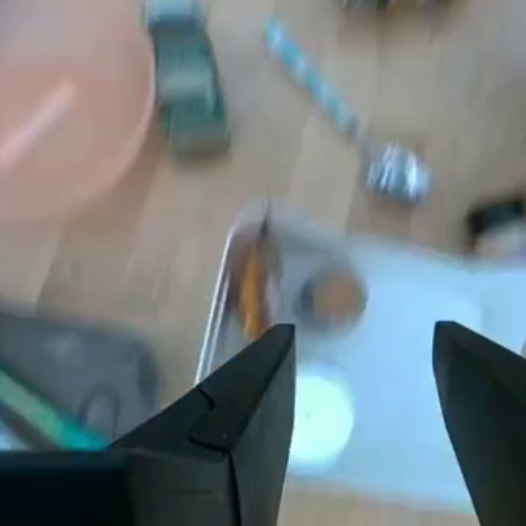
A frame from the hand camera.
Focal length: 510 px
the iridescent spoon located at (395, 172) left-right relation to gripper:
Right
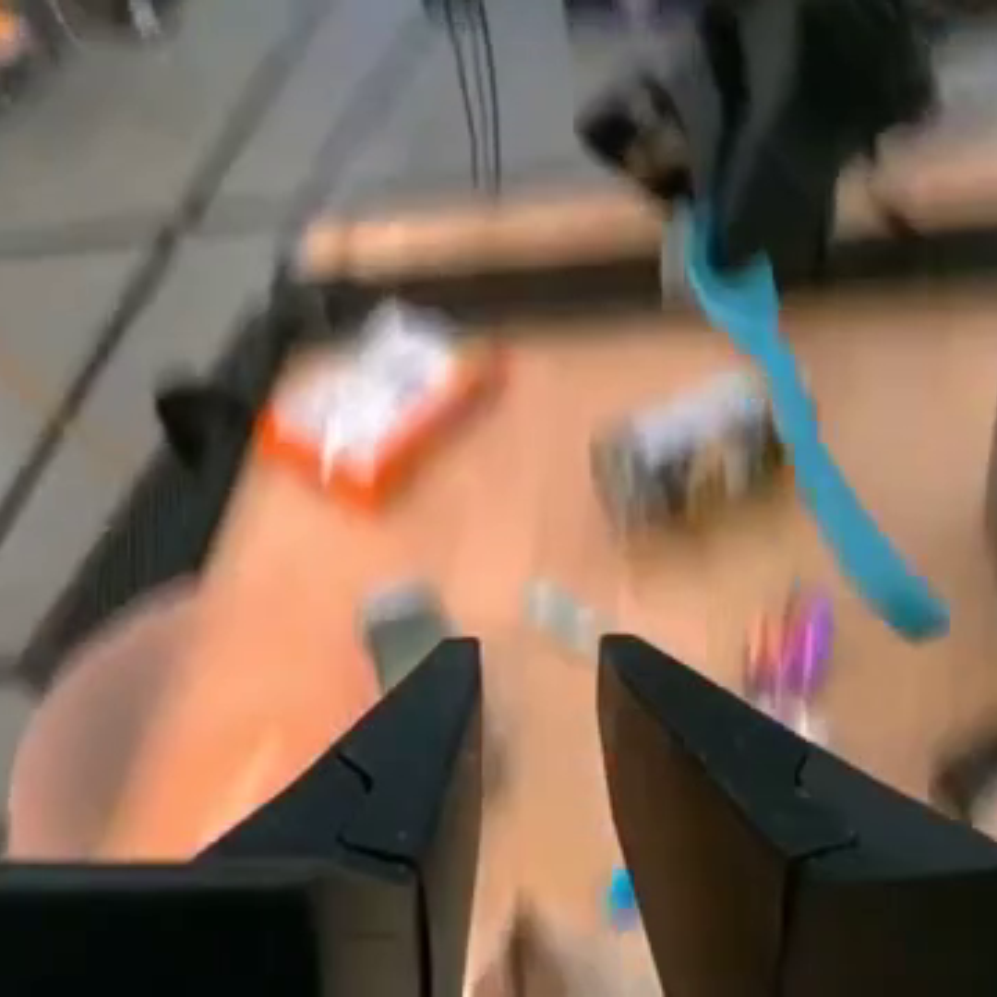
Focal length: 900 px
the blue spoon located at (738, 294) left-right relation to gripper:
Right
